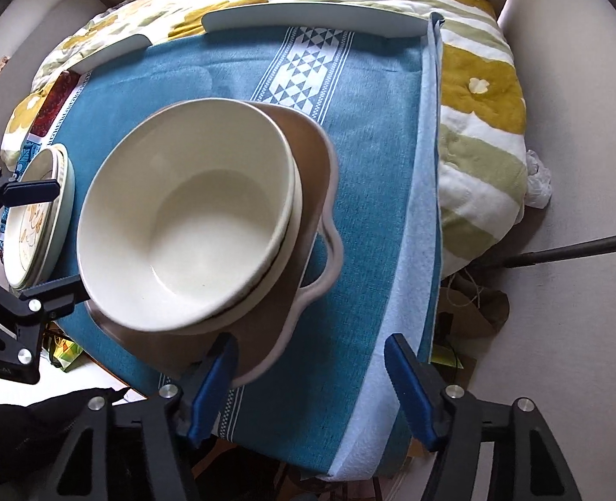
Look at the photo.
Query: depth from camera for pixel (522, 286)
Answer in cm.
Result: about 47 cm
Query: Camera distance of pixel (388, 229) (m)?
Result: about 0.17 m
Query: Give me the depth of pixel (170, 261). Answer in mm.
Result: about 140 mm
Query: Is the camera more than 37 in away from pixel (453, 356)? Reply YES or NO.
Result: NO
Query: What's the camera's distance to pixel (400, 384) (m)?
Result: about 0.09 m
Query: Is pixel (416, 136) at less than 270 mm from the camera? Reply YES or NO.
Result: YES
